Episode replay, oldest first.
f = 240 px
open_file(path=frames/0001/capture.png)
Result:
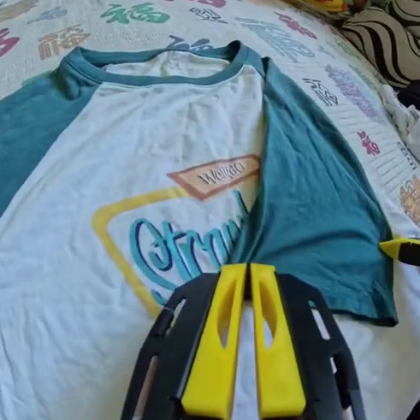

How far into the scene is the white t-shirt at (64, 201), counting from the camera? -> around 17.0 cm
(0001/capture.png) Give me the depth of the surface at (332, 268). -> around 20.5 cm
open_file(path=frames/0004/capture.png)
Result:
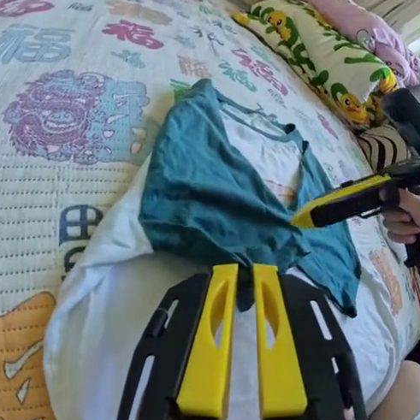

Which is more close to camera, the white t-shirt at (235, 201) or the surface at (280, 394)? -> the surface at (280, 394)
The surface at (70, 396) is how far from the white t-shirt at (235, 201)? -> around 23.5 cm
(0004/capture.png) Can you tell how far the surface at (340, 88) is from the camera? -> around 96.0 cm
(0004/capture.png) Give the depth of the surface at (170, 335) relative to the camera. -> around 7.7 cm
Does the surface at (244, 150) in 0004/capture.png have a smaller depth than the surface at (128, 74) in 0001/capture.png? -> no
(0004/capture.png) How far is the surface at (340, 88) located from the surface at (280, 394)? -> around 124.5 cm
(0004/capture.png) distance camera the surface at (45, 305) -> around 15.5 cm
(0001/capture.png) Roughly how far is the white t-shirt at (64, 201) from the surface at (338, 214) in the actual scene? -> around 25.8 cm
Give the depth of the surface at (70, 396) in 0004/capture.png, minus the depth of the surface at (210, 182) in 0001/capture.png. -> -8.6 cm
